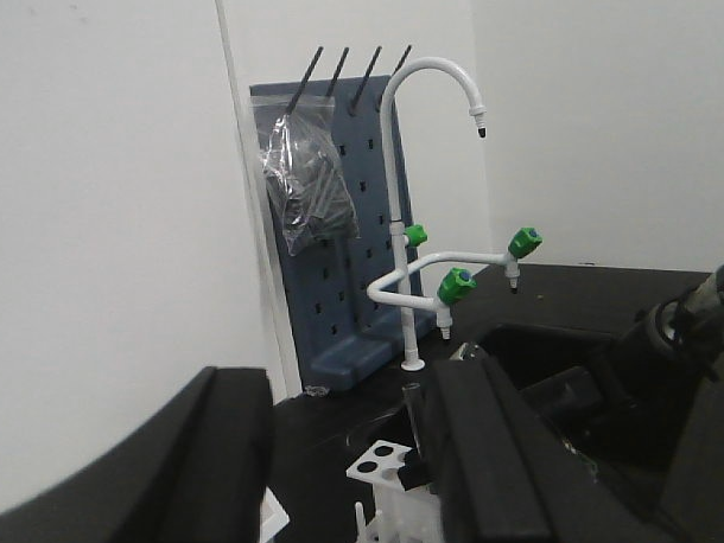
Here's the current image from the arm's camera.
**Question:** From the camera, how far is the spot at (40, 430)?
(A) 221 centimetres
(B) 73 centimetres
(C) 127 centimetres
**Answer:** B

**Question:** please estimate depth for the spot at (719, 219)
(A) 64 centimetres
(B) 128 centimetres
**Answer:** B

**Question:** what depth is the spot at (115, 68) at
(A) 332 centimetres
(B) 160 centimetres
(C) 77 centimetres
(D) 37 centimetres
**Answer:** C

**Question:** Am I right that the spot at (131, 84) is closer to the camera than the spot at (491, 470), or not?
(A) No
(B) Yes
**Answer:** A

**Question:** Between the spot at (719, 219) and the spot at (131, 84), how far is it?
(A) 215 centimetres
(B) 120 centimetres
**Answer:** B

**Question:** At what distance from the camera does the spot at (566, 473) appear?
(A) 8 centimetres
(B) 44 centimetres
(C) 25 centimetres
(D) 15 centimetres
**Answer:** A

**Question:** At what distance from the camera does the spot at (551, 339) appear?
(A) 116 centimetres
(B) 75 centimetres
**Answer:** A

**Question:** The spot at (40, 430) and the spot at (491, 470): distance?
(A) 54 centimetres
(B) 38 centimetres
(C) 79 centimetres
(D) 114 centimetres
**Answer:** C

